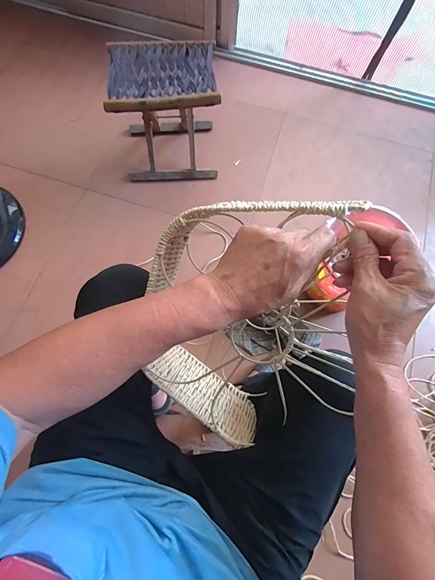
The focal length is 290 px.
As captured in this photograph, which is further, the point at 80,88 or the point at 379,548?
the point at 80,88

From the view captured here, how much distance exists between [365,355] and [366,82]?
140.1cm

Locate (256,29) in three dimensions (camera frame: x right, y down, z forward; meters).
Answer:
(0.201, -1.335, 1.499)

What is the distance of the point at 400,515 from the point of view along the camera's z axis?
0.825ft

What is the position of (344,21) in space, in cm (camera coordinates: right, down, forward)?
(60.3, -127.8, 139.6)

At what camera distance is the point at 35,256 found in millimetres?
945

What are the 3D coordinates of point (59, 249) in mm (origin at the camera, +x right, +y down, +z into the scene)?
(-523, -135, 968)

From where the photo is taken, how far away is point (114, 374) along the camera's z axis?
0.292 m

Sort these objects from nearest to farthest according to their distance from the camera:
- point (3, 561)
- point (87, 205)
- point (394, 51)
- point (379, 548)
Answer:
point (3, 561), point (379, 548), point (87, 205), point (394, 51)

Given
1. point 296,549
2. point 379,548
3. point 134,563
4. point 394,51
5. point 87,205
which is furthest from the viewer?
point 394,51

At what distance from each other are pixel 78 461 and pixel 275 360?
29.6 centimetres

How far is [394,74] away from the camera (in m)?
1.471

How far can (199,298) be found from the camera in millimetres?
298

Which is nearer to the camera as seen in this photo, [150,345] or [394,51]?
[150,345]

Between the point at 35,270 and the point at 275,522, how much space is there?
922 millimetres

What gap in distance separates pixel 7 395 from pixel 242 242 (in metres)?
0.258

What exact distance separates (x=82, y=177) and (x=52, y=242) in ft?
1.722

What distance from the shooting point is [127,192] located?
40.92 inches

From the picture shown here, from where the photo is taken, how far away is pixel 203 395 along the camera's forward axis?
1.582ft

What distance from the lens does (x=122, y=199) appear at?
103.8cm

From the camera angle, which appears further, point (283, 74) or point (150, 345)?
point (283, 74)

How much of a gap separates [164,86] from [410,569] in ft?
3.365

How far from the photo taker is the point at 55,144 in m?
1.282
